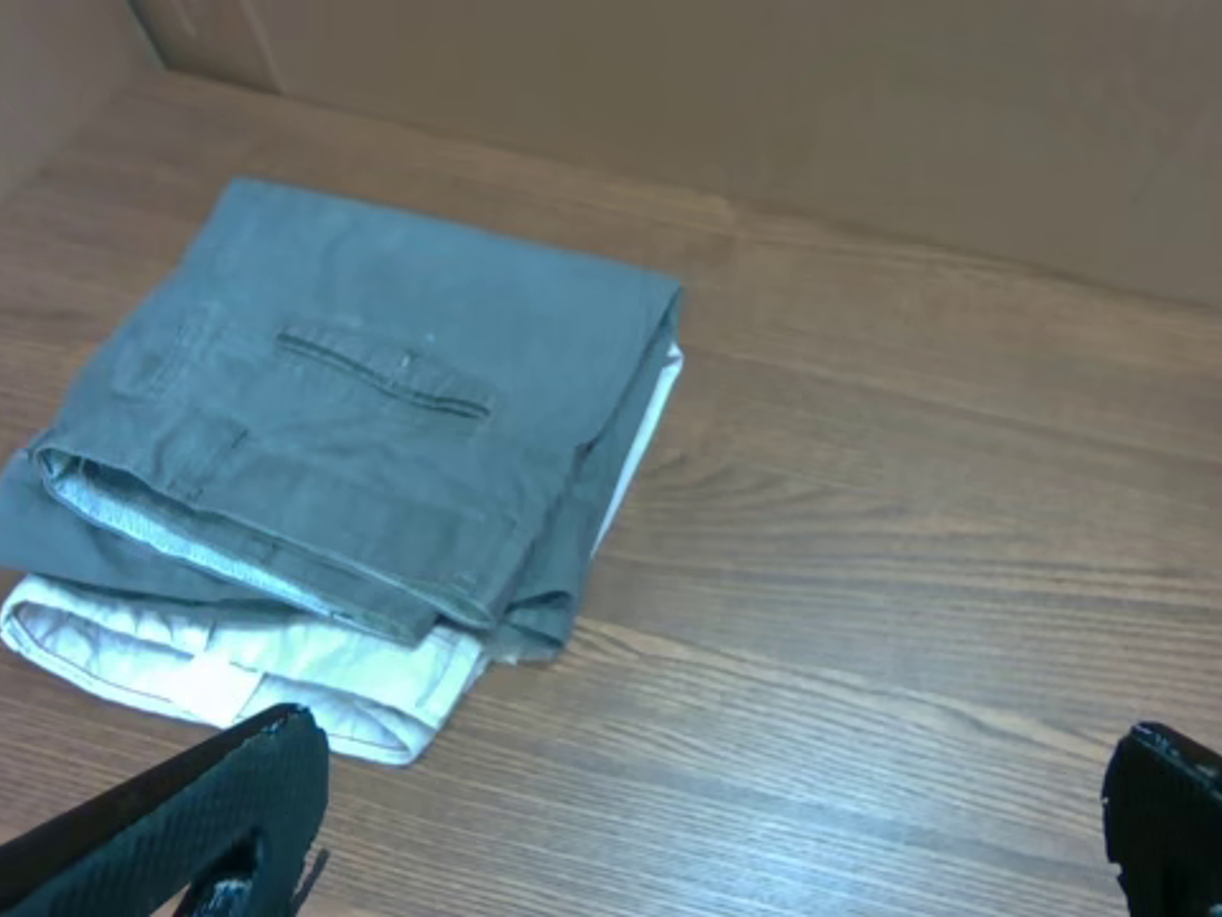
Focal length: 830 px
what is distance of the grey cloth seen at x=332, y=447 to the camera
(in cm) approx. 42.1 cm
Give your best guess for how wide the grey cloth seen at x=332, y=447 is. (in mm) approx. 274 mm
